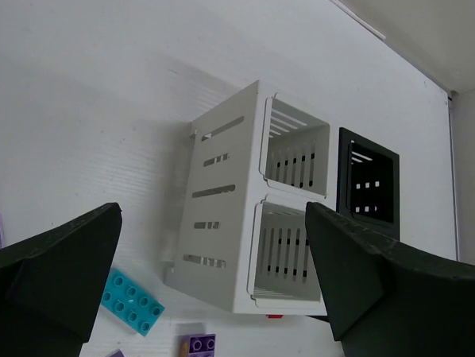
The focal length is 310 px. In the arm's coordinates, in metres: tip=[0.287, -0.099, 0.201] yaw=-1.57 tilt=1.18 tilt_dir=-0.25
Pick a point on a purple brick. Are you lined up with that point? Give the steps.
Purple brick: pixel (198, 347)
Where the gripper would land if lowered vertically: (117, 227)
Error right in the image: about 0.086 m
Error up in the image: about -0.120 m
Image right, in the arm's axes = (cos(yaw), sin(yaw)) = (cos(-1.57), sin(-1.57)) = (0.001, -1.000)
Image up, in the arm's axes = (-sin(yaw), cos(yaw)) = (1.000, 0.001)
Move = error right * image right + error up * image up = 0.086 * (0.001, -1.000) + (-0.120) * (1.000, 0.001) = (-0.120, -0.086) m
Goal = tip + move = (0.287, -0.099) + (-0.120, -0.086) = (0.167, -0.185) m
Length of the move = sqrt((-0.120)^2 + (-0.086)^2) = 0.148 m
Lined up (within 0.02 m)? 0.148 >= 0.02, so no
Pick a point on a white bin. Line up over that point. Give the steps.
White bin: pixel (264, 161)
Where the gripper would land if lowered vertically: (117, 227)
Error right in the image: about 0.083 m
Error up in the image: about 0.050 m
Image right, in the arm's axes = (cos(yaw), sin(yaw)) = (cos(-1.57), sin(-1.57)) = (0.001, -1.000)
Image up, in the arm's axes = (-sin(yaw), cos(yaw)) = (1.000, 0.001)
Move = error right * image right + error up * image up = 0.083 * (0.001, -1.000) + 0.050 * (1.000, 0.001) = (0.050, -0.083) m
Goal = tip + move = (0.287, -0.099) + (0.050, -0.083) = (0.337, -0.182) m
Length of the move = sqrt(0.050^2 + (-0.083)^2) = 0.097 m
Lined up to begin with (within 0.02 m)? 0.097 >= 0.02, so no
